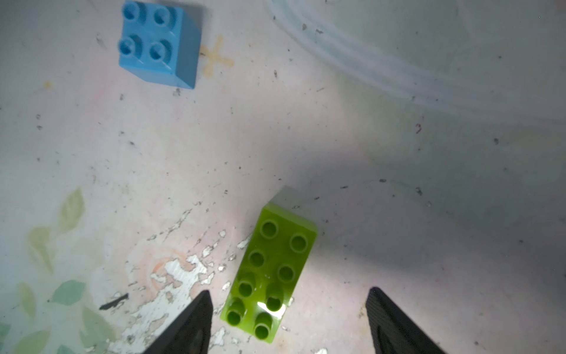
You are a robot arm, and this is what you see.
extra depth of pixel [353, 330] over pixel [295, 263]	0.020 meters
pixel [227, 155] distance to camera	0.124 meters
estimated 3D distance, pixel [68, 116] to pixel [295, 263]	0.170 meters
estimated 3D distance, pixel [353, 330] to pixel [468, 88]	0.150 meters
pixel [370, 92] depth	0.117 meters
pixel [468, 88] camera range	0.113 meters
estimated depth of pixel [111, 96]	0.128 meters
